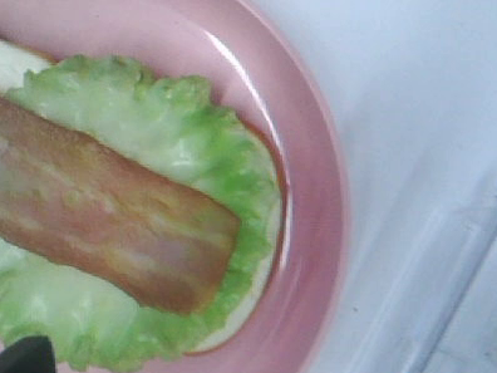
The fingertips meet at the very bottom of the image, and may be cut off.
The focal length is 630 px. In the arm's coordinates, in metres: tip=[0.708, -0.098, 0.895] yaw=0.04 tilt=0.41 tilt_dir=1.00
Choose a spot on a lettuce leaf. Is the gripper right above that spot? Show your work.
Lettuce leaf: at (163, 123)
Going straight down, the gripper lands at: (201, 285)
Gap right in the image ≈ -0.014 m
Gap up in the image ≈ 0.058 m
Image right, in the arm's axes = (cos(yaw), sin(yaw)) = (cos(0.04), sin(0.04)) = (0.999, 0.040)
Image up, in the arm's axes = (-sin(yaw), cos(yaw)) = (-0.040, 0.999)
Move = gap right × image right + gap up × image up = -0.014 × (0.999, 0.040) + 0.058 × (-0.040, 0.999) = (-0.016, 0.057) m
Goal = tip + move = (0.708, -0.098) + (-0.016, 0.057) = (0.692, -0.041) m
Length of the move = √((-0.016)² + 0.057²) = 0.059 m
Lined up (within 0.02 m)? 0.059 ≥ 0.02, so no
